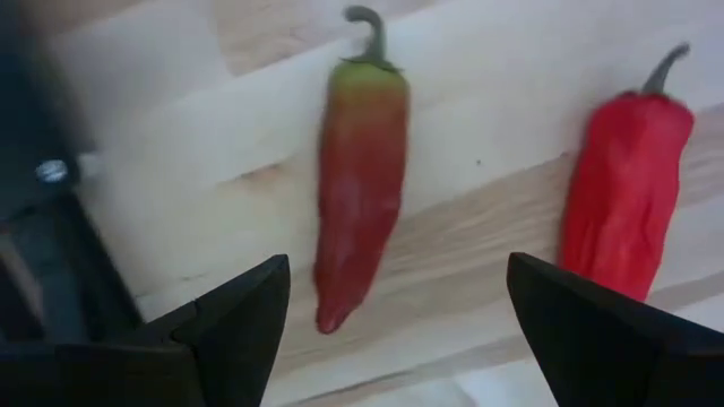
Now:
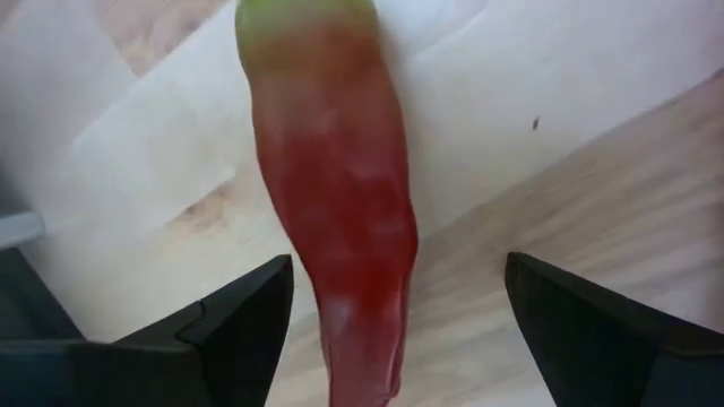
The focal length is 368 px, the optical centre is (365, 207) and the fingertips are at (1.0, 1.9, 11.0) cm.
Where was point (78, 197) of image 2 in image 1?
[148, 150]
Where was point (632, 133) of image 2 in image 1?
[523, 176]
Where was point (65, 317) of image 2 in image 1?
[97, 242]
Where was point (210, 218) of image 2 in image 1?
[261, 184]
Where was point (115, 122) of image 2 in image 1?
[203, 103]
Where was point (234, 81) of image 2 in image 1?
[306, 101]
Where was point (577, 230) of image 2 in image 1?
[486, 225]
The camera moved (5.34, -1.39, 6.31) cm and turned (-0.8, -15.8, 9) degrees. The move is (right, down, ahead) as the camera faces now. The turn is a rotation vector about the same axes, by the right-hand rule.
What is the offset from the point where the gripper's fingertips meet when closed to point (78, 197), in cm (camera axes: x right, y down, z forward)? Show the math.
Match in image 1: (148, 150)
Lens distortion: small
Corrected for the turn = (148, 150) rotated by (0.8, 15.8, -9) degrees = (262, 175)
Disparity in x = 262 - 78 = 184 px
Pixels from centre = 262 - 365 = -103 px
Depth = (focal length · move right - pixels from centre · move ahead) / disparity = (368 · 5.34 - (-103) · 6.31) / 184 = (1965.12 - (-649.93)) / 184 = 2615.05 / 184 = 14.2 cm
Right of the camera = (x - centre x) · depth / focal length = (78 - 365) · 14.2 / 368 = -11.1 cm
Down from the camera = (y - centre y) · depth / focal length = (197 - 207) · 14.2 / 368 = -0.4 cm
From the fingertips = (right, down, depth) - fingertips = (-11.1, -0.4, 14.2) - (1.0, 1.9, 11.0) = (-12.1, -2.3, 3.2) cm
If I closed now, would that point be between the fingertips? no
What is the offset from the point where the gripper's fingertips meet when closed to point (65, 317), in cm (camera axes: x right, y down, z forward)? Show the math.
Match in image 1: (97, 242)
Lens distortion: small
Corrected for the turn = (97, 242) rotated by (0.8, 15.8, -9) degrees = (236, 261)
Disparity in x = 236 - 65 = 171 px
Pixels from centre = 236 - 365 = -129 px
Depth = (focal length · move right - pixels from centre · move ahead) / disparity = (368 · 5.34 - (-129) · 6.31) / 171 = (1965.12 - (-813.99)) / 171 = 2779.11 / 171 = 16.3 cm
Right of the camera ≈ -13.5 cm
Down from the camera ≈ 4.9 cm
From the fingertips = (right, down, depth) - fingertips = (-13.5, 4.9, 16.3) - (1.0, 1.9, 11.0) = (-14.5, 3.0, 5.3) cm
If I closed now, would that point be between the fingertips? no
